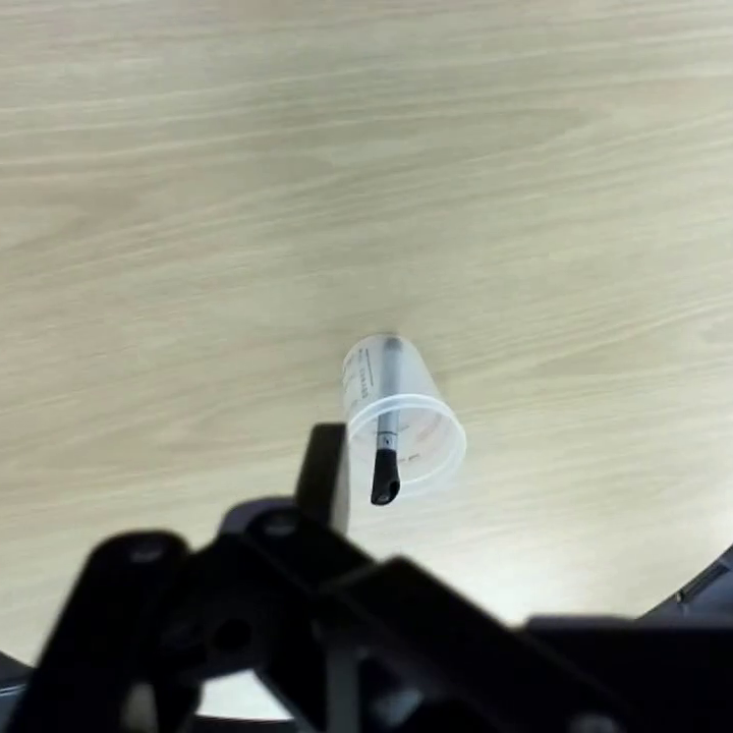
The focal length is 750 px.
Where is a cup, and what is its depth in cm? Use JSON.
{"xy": [388, 388], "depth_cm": 53.5}
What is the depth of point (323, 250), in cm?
55.8
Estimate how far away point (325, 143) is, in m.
0.512
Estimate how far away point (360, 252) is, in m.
0.565
